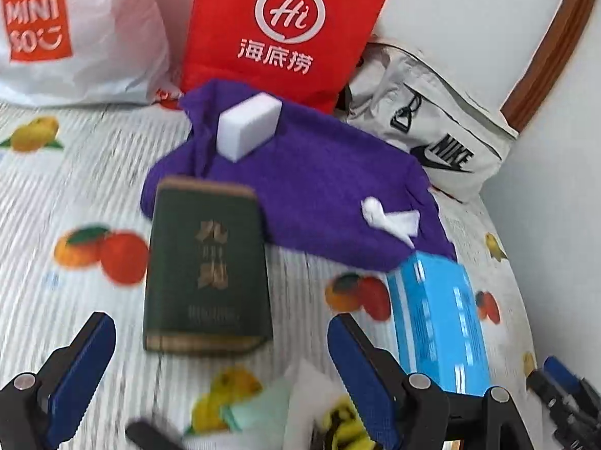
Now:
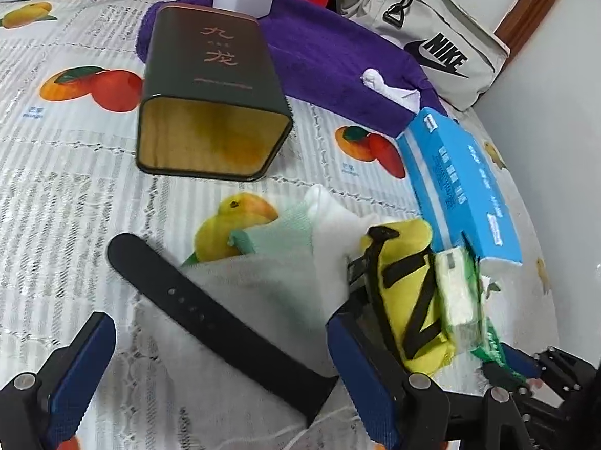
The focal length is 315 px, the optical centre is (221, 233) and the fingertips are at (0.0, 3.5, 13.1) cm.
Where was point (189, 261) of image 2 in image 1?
[187, 432]
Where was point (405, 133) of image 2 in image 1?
[396, 273]
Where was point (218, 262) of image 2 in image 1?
[209, 435]
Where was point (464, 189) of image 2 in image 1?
[437, 346]
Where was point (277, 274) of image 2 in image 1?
[253, 446]
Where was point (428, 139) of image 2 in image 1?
[414, 289]
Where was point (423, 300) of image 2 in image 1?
out of view
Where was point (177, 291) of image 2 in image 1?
out of view
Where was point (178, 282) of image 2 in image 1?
out of view
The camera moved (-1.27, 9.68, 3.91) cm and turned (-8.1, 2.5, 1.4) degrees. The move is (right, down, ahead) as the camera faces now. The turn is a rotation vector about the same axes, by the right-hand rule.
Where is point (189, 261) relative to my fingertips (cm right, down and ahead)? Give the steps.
In image 1: (187, 432)
Lens distortion: too large to triangulate
Depth by eye ≈ 16.7 cm
Right of the camera = (x - centre x) * depth / focal length = (189 - 221) * 16.7 / 315 = -1.7 cm
Down from the camera = (y - centre y) * depth / focal length = (261 - 233) * 16.7 / 315 = 1.5 cm
From the fingertips = (right, down, depth) - fingertips = (-1.7, 1.5, 16.7) - (0.0, 3.5, 13.1) = (-1.7, -2.0, 3.6) cm
Is that point where the fingertips would close? no
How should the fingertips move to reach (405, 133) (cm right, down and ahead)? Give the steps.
In image 1: (396, 273)
Lens distortion: too large to triangulate
Depth by eye ≈ 26.6 cm
Right of the camera ≈ 18.4 cm
Down from the camera ≈ -10.1 cm
From the fingertips = (right, down, depth) - fingertips = (18.4, -10.1, 26.6) - (0.0, 3.5, 13.1) = (18.4, -13.6, 13.5) cm
Is that point where the fingertips would close? no
